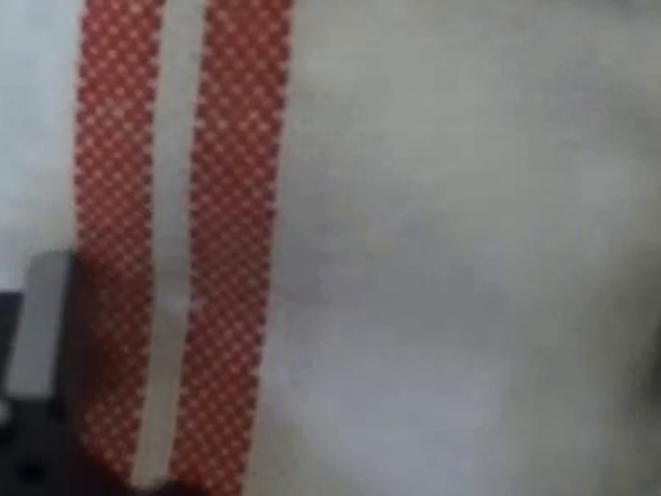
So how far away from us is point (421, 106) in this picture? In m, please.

Seen from the camera, point (421, 106) lies at a depth of 0.146 m.

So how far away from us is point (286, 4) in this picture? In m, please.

Seen from the camera, point (286, 4) lies at a depth of 0.142 m.

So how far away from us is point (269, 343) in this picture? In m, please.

Seen from the camera, point (269, 343) lies at a depth of 0.153 m.

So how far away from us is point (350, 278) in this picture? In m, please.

Seen from the camera, point (350, 278) lies at a depth of 0.150 m.

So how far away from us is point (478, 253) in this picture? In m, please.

Seen from the camera, point (478, 253) lies at a depth of 0.150 m.

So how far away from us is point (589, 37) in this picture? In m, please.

Seen from the camera, point (589, 37) lies at a depth of 0.147 m.

